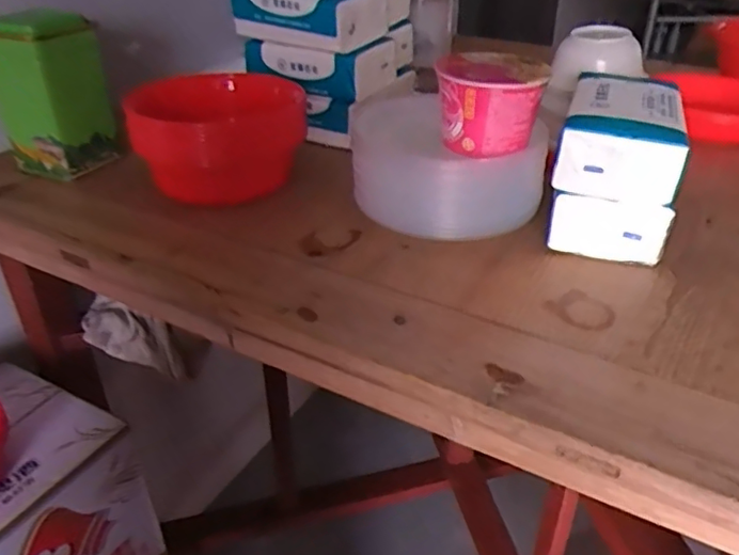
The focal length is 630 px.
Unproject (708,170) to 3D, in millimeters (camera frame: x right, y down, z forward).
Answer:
(375, -119, 701)

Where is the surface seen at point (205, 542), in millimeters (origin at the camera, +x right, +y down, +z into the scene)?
(-275, 445, 1062)

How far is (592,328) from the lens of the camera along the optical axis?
454mm

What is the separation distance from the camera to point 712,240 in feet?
1.878

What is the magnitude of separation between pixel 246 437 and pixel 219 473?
0.098 metres

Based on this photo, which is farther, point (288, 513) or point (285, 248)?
point (288, 513)

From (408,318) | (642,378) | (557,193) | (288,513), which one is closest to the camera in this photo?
(642,378)

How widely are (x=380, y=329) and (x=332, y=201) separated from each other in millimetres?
203

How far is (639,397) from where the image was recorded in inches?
15.40

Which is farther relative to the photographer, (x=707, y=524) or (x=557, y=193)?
(x=557, y=193)

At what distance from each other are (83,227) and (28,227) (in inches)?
1.92

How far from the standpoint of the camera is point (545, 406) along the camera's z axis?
1.250ft

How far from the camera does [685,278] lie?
1.678ft

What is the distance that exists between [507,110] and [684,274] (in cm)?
19.7

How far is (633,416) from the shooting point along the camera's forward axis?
376mm

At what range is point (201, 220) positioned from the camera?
1.943ft

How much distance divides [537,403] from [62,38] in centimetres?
56.4

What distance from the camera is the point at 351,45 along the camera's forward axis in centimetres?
69.4

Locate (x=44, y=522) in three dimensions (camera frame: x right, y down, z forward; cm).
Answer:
(-33.6, 25.4, 65.6)

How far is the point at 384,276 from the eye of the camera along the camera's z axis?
509 millimetres

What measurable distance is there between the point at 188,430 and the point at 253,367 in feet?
0.614

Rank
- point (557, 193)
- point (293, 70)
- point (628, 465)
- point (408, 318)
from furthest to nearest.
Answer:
point (293, 70) → point (557, 193) → point (408, 318) → point (628, 465)

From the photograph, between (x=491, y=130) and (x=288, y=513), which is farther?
(x=288, y=513)
